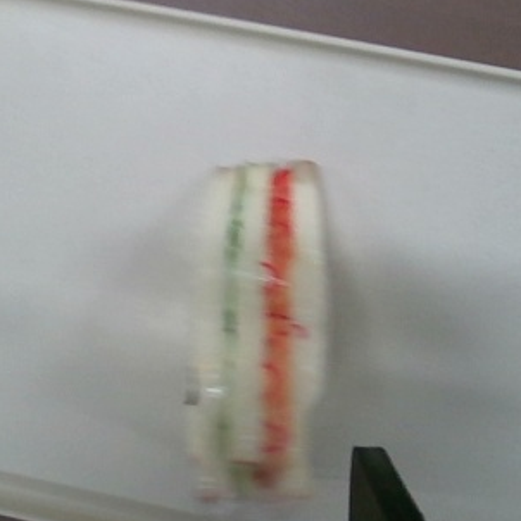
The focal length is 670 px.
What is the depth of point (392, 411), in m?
0.330
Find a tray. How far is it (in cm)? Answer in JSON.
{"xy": [33, 130], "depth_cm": 32.3}
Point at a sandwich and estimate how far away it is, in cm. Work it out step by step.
Position in the image: (259, 328)
Edge pixels: (250, 498), (267, 164)
Size in pixels = √((267 − 250)² + (498 − 164)²) = 334 px
Actual size ≈ 14.2 cm
Depth = focal length × actual size ÷ size in pixels = 670 × 14.2 ÷ 334 = 28.5 cm
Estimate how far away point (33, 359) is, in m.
0.345
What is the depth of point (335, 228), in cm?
31.6
